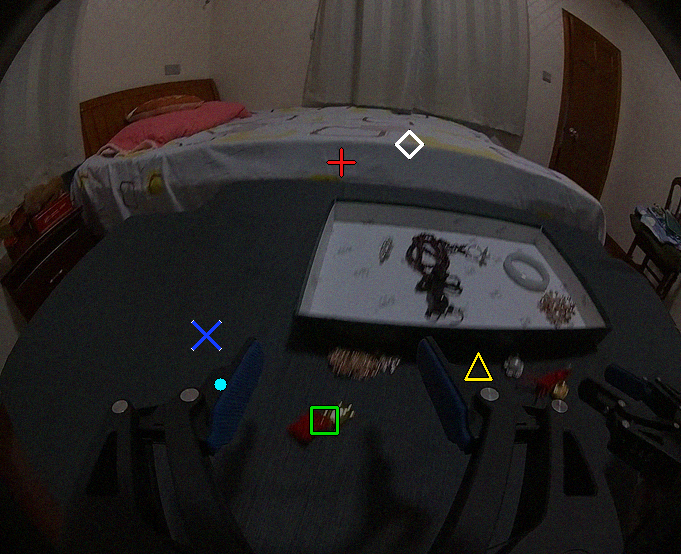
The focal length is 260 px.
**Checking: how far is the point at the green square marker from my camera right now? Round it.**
Around 15 cm.

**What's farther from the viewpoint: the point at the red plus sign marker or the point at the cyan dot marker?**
The point at the red plus sign marker.

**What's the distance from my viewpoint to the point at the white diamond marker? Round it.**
Around 53 cm.

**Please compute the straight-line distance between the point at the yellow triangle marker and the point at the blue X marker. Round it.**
Around 23 cm.

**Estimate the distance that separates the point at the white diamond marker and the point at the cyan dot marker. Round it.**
Around 59 cm.

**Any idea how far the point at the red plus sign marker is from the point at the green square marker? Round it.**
Around 54 cm.

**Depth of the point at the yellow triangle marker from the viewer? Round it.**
Around 18 cm.

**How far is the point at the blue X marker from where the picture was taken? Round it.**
Around 20 cm.

